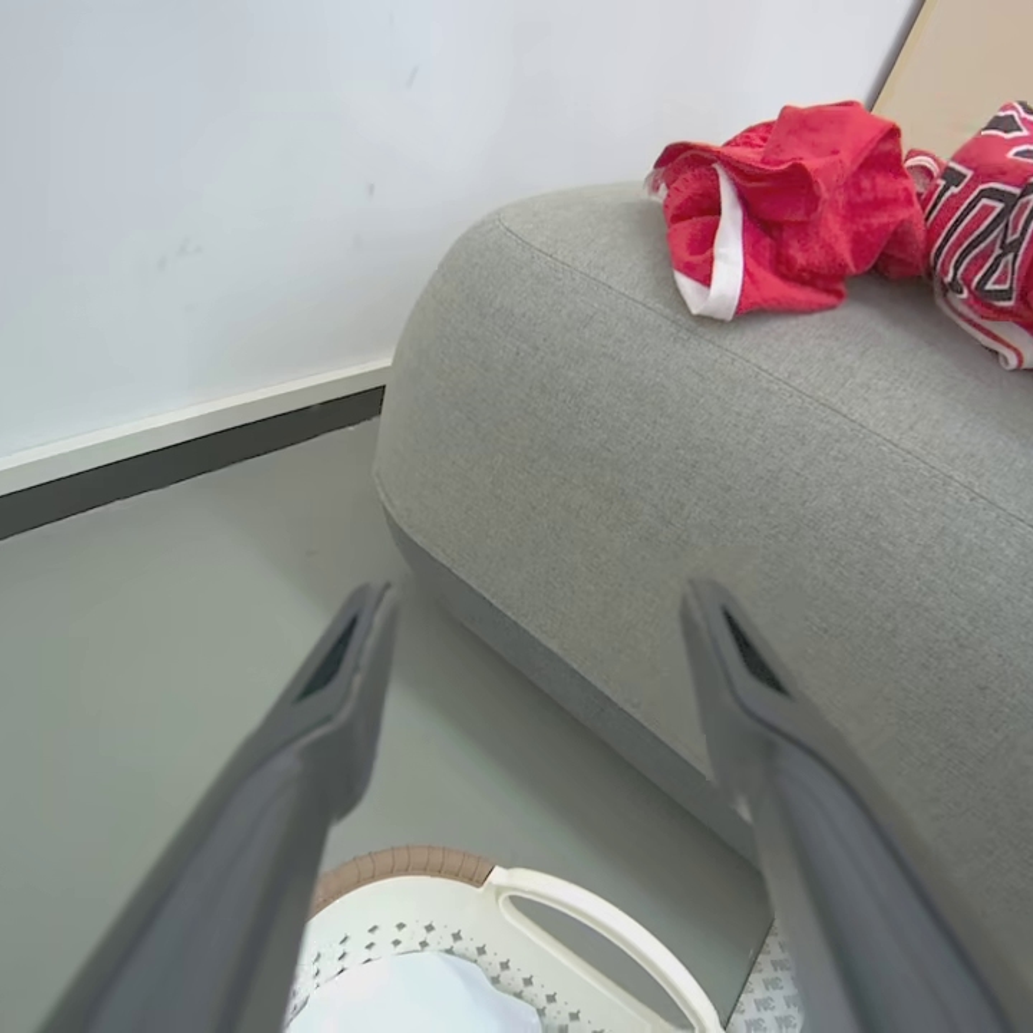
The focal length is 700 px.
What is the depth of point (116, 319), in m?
0.509
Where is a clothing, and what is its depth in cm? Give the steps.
Position in the image: (794, 201)
Endpoints: (669, 248), (910, 177)
Span in pixels = sqrt((910 - 669)^2 + (248 - 177)^2) = 251 px
True span: about 12.3 cm
Distance = focal length * true span / span in pixels = 700 * 12.3 / 251 = 34.3 cm
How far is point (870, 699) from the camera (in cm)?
33.7
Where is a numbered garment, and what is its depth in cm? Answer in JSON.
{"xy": [1017, 228], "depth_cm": 32.4}
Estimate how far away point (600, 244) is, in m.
0.397
